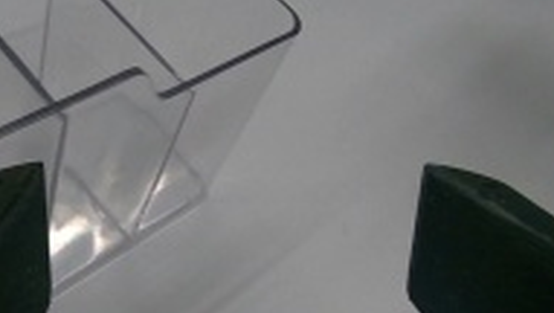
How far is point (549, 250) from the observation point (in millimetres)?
81

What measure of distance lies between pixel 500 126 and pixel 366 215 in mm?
111

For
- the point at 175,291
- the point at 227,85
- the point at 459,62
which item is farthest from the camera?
the point at 459,62

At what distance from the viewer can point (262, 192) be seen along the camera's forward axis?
0.826ft

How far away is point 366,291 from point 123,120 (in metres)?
0.139

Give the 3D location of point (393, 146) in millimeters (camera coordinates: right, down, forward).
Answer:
(52, -4, 297)

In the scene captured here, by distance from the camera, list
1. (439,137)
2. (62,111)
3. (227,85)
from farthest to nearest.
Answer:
(439,137), (227,85), (62,111)

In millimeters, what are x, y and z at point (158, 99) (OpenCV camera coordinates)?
(-27, -13, 143)

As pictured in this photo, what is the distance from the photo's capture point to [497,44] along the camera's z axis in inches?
15.08

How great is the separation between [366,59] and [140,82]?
0.703ft

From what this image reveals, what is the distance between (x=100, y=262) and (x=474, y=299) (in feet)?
0.461

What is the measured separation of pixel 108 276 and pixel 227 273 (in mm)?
43

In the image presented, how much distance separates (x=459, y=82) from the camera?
347 mm

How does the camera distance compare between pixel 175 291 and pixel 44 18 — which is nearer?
pixel 44 18

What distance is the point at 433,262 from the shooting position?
10.3cm

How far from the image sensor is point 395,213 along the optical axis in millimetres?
273

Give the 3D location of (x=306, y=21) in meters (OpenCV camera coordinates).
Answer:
(0.013, -0.068, 0.329)

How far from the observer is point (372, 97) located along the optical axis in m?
0.313

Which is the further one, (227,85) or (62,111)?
(227,85)

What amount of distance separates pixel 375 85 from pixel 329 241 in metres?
0.100

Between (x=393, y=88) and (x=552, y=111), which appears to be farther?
(x=552, y=111)

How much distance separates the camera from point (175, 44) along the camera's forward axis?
0.209 m

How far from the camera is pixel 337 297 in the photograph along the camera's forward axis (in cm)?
23.7
